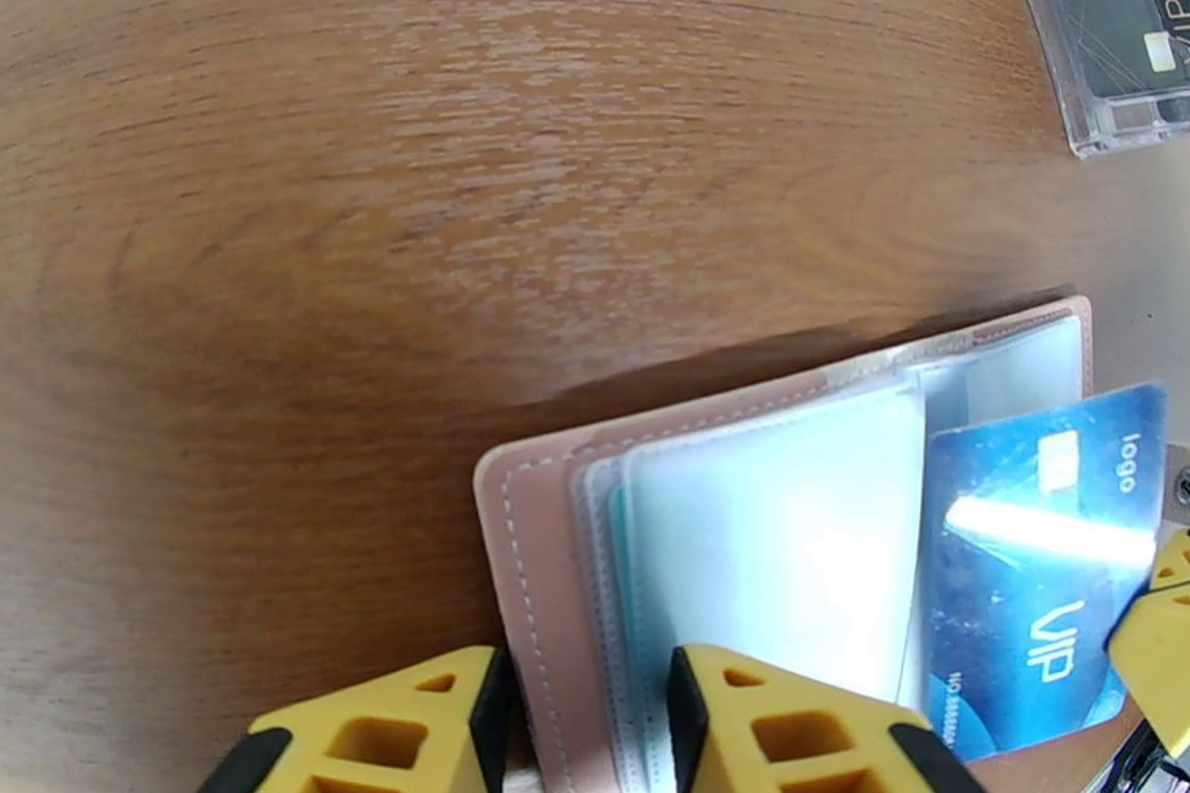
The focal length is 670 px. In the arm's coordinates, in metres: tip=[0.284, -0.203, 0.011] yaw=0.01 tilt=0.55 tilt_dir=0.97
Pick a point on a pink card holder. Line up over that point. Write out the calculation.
Pink card holder: at (538, 532)
Going straight down, the gripper lands at: (617, 659)
Gap right in the picture ≈ -0.012 m
Gap up in the picture ≈ 0.022 m
Picture right, in the arm's axes = (cos(yaw), sin(yaw)) = (cos(0.01), sin(0.01)) = (1.000, 0.010)
Picture up, in the arm's axes = (-sin(yaw), cos(yaw)) = (-0.010, 1.000)
Move = gap right * picture right + gap up * picture up = -0.012 * (1.000, 0.010) + 0.022 * (-0.010, 1.000) = (-0.012, 0.022) m
Goal = tip + move = (0.284, -0.203) + (-0.012, 0.022) = (0.272, -0.181) m
Length of the move = sqrt((-0.012)^2 + 0.022^2) = 0.025 m
Lined up before moving (within 0.02 m)? 0.025 >= 0.02, so no
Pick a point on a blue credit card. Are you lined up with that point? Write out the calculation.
Blue credit card: at (1043, 505)
Going straight down, the gripper lands at: (617, 659)
Gap right in the picture ≈ 0.069 m
Gap up in the picture ≈ 0.019 m
Picture right, in the arm's axes = (cos(yaw), sin(yaw)) = (cos(0.01), sin(0.01)) = (1.000, 0.010)
Picture up, in the arm's axes = (-sin(yaw), cos(yaw)) = (-0.010, 1.000)
Move = gap right * picture right + gap up * picture up = 0.069 * (1.000, 0.010) + 0.019 * (-0.010, 1.000) = (0.069, 0.020) m
Goal = tip + move = (0.284, -0.203) + (0.069, 0.020) = (0.353, -0.183) m
Length of the move = sqrt(0.069^2 + 0.020^2) = 0.072 m
Lined up (within 0.02 m)? 0.072 >= 0.02, so no
